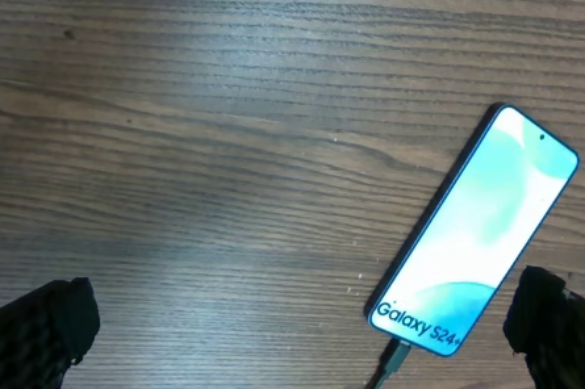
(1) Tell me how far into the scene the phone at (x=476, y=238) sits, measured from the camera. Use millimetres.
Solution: 262mm
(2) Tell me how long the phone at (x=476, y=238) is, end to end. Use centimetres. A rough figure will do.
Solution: 16cm
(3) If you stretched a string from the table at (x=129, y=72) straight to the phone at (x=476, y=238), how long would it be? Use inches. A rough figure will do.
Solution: 9in
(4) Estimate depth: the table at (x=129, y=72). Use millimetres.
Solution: 200mm
